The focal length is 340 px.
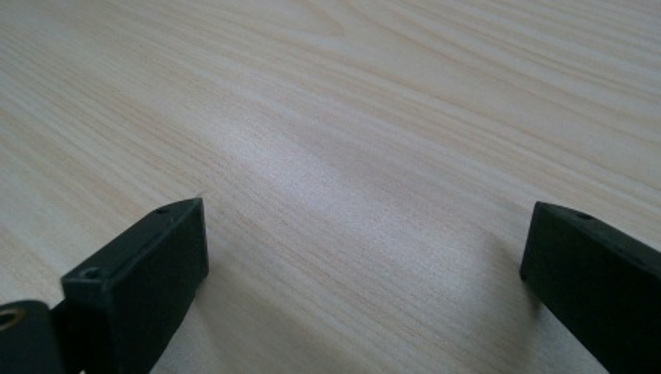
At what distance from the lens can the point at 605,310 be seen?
0.062 m

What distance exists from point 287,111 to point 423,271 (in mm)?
74

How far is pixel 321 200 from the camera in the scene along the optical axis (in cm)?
11.0

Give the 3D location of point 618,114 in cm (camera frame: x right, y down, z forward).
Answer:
(10.7, -2.7, 12.4)

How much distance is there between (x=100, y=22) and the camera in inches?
5.90

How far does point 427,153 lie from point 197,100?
8.8 cm

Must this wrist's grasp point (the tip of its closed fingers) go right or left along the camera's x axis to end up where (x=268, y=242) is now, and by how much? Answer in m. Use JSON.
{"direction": "left", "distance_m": 0.028}

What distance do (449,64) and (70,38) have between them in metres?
0.162

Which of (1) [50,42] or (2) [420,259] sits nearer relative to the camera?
(2) [420,259]

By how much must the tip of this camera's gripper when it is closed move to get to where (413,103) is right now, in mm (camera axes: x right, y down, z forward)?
(23, -40, 16)

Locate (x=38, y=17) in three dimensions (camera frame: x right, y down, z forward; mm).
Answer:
(-131, -76, 151)

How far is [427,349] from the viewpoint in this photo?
0.296 ft

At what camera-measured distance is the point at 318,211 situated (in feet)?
0.356

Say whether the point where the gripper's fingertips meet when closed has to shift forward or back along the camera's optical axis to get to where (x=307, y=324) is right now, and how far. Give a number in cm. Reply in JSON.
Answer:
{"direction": "back", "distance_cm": 1.9}

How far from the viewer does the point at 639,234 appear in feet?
0.341

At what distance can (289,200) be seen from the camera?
0.110 metres

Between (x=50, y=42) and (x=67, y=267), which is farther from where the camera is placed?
(x=50, y=42)

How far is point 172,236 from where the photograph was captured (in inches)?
2.63

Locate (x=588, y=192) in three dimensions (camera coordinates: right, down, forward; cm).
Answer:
(8.5, 0.1, 11.0)

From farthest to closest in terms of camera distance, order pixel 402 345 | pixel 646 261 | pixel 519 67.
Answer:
pixel 519 67 → pixel 402 345 → pixel 646 261

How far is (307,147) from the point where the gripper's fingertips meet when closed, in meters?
0.029

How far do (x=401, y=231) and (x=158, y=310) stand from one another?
0.070m

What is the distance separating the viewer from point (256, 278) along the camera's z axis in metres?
0.099

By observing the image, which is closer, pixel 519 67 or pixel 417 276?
pixel 417 276

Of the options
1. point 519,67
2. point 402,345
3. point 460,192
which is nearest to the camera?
point 402,345

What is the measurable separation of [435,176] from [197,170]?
0.266ft

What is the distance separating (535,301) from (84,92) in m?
0.173
